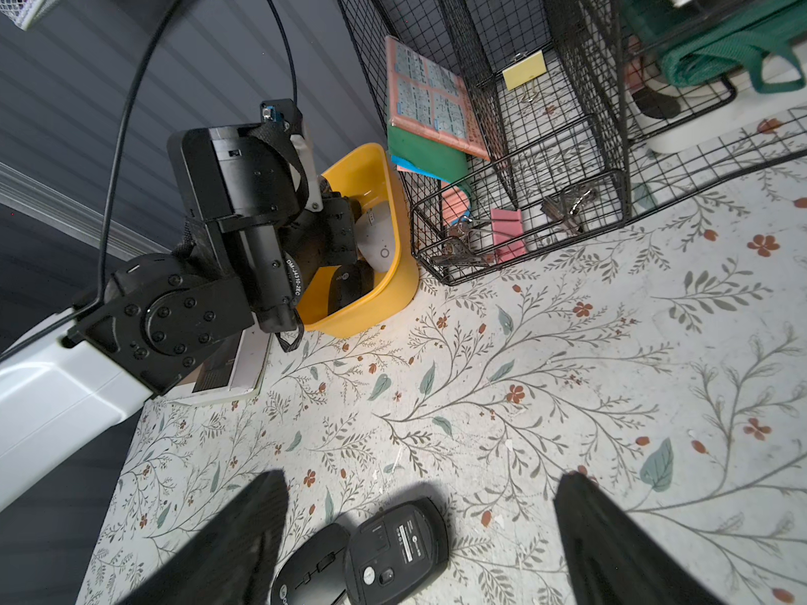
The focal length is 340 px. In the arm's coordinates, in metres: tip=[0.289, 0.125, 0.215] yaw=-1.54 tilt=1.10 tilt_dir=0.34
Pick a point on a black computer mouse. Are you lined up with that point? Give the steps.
Black computer mouse: pixel (309, 583)
Spot straight below the gripper: (572, 510)
Gap right in the image ≈ -0.226 m
Gap up in the image ≈ -0.052 m
Image right, in the arm's axes = (cos(yaw), sin(yaw)) = (cos(-1.54), sin(-1.54)) = (0.031, -1.000)
Image up, in the arm's axes = (-sin(yaw), cos(yaw)) = (1.000, 0.031)
Move = gap right * image right + gap up * image up = -0.226 * (0.031, -1.000) + (-0.052) * (1.000, 0.031) = (-0.059, 0.224) m
Target = tip + move = (0.289, 0.125) + (-0.059, 0.224) = (0.230, 0.349) m
Length of the move = sqrt((-0.059)^2 + 0.224^2) = 0.232 m
Lined up (within 0.02 m)? 0.232 >= 0.02, so no
